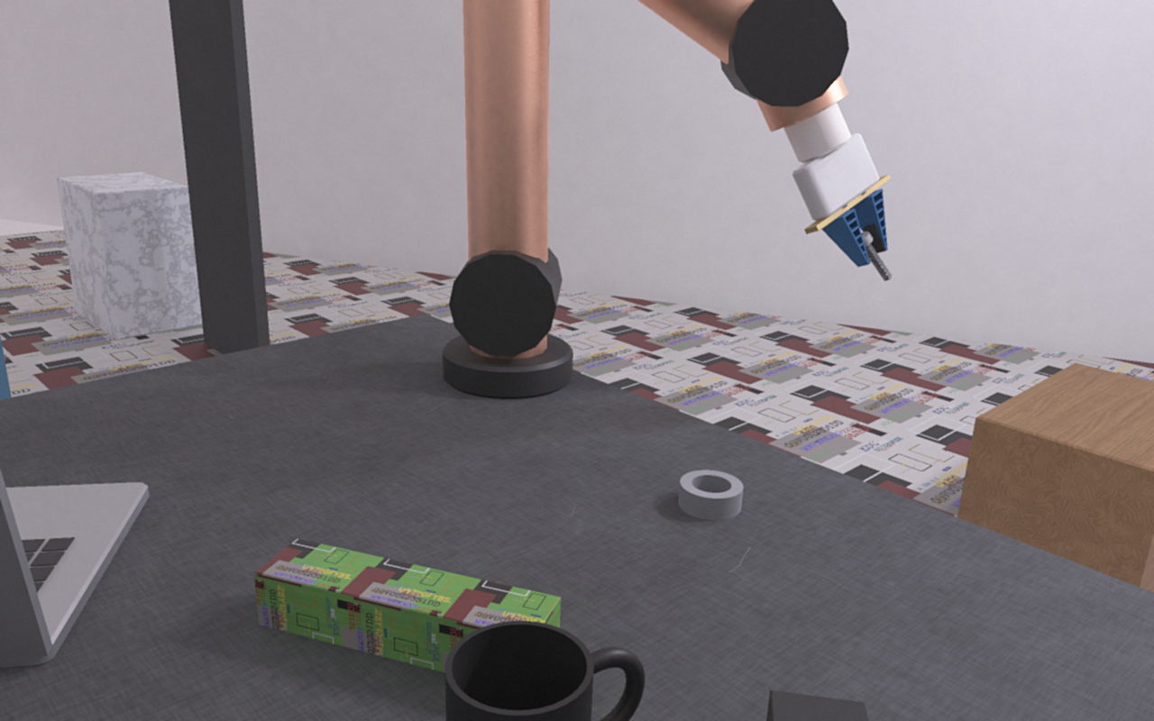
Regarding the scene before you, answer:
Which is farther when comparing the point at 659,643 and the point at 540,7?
the point at 540,7

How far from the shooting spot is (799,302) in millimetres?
3445

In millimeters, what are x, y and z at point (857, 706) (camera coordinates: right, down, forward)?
(138, 169, 452)

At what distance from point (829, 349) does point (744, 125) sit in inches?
34.32

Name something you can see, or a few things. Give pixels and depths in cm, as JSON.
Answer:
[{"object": "bolt", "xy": [874, 257], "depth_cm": 95.3}, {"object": "box", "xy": [386, 603], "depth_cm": 53.5}]

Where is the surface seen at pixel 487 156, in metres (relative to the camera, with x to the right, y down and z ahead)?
(-0.088, -0.199, 0.900)

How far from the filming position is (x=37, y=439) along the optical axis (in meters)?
0.822

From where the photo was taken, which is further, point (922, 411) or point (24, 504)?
point (922, 411)

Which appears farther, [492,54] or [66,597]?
[492,54]

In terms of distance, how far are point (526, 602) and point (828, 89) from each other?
59.4cm

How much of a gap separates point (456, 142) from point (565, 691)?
3477mm

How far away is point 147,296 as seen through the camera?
118.06 inches

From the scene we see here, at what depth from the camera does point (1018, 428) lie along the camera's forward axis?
1.732m

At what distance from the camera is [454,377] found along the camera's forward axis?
96.3 cm

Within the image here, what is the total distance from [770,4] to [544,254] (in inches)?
12.64

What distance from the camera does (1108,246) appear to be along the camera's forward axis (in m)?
3.035

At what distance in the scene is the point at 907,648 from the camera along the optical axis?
573 mm

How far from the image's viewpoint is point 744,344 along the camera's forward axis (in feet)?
10.297
